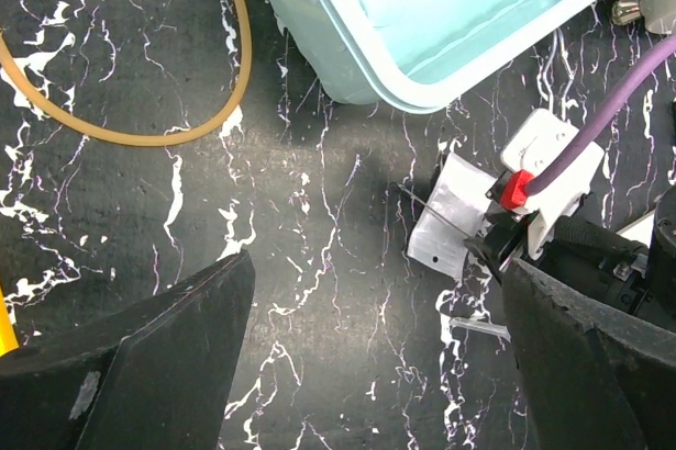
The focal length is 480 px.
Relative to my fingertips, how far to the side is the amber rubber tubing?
18.3 cm left.

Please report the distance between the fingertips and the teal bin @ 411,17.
Roughly 30.1 cm.

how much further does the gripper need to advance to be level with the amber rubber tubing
Roughly 15.4 cm.

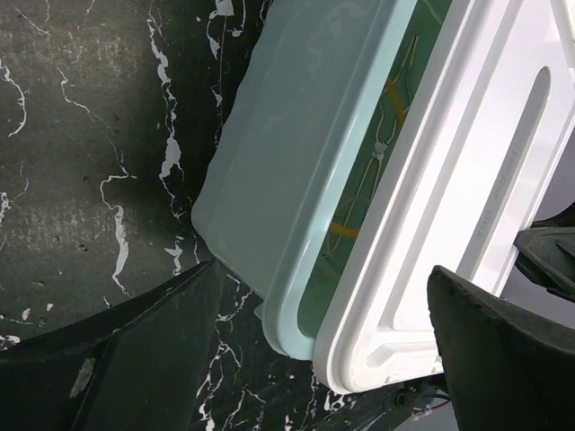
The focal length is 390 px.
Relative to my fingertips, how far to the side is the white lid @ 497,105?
10.1 cm right.

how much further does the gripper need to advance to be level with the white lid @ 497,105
Roughly 11.2 cm.

